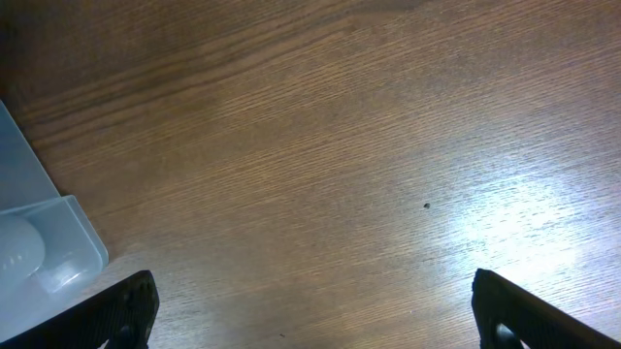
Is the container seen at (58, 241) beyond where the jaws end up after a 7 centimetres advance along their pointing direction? Yep.
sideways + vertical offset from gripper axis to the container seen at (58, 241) To center the container seen at (58, 241) on the tool axis, the gripper moves 22.3 centimetres to the left and 10.0 centimetres down.
